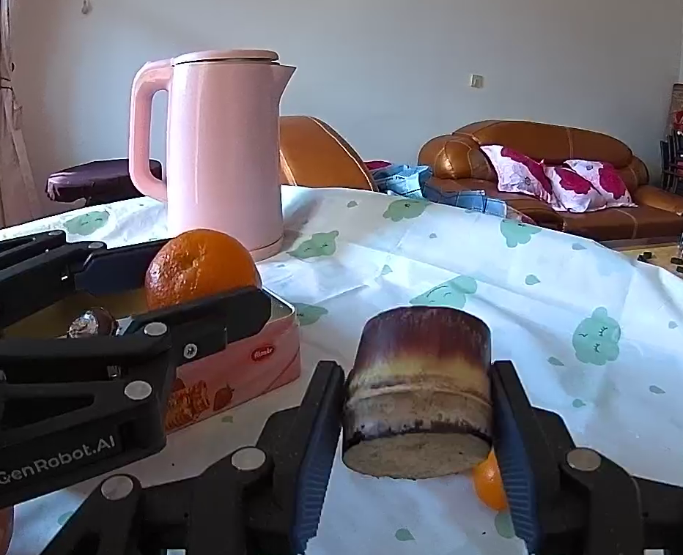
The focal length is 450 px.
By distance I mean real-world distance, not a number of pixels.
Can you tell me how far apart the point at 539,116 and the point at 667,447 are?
3302 mm

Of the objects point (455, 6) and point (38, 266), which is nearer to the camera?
point (38, 266)

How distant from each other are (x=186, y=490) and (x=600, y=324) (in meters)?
0.367

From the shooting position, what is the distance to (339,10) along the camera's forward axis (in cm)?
232.0

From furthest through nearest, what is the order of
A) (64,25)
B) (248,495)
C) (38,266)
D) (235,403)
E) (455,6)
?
(455,6), (64,25), (235,403), (38,266), (248,495)

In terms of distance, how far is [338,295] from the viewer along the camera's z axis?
0.414 metres

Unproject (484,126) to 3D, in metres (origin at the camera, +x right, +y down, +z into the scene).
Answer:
(0.906, -0.979, 2.680)

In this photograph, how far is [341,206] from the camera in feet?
1.777

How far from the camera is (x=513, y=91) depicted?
2.837m

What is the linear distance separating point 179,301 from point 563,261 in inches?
13.94

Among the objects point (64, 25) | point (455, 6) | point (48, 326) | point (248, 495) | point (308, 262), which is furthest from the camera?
point (455, 6)

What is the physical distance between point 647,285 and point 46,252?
1.410 ft

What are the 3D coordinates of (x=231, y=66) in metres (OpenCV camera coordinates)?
(-0.117, -0.208, 0.408)

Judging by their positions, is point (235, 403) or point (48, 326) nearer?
point (235, 403)

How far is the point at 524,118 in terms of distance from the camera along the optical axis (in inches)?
115.68

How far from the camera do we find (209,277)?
155 mm

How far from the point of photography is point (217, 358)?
0.250 meters

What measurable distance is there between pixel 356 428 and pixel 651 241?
302.2 cm

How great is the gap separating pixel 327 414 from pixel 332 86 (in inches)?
104.75

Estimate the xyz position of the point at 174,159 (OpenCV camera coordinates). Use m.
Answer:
(-0.189, -0.127, 0.466)

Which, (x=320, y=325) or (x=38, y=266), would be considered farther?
(x=320, y=325)

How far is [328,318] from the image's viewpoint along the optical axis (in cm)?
37.0

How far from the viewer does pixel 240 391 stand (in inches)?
10.56
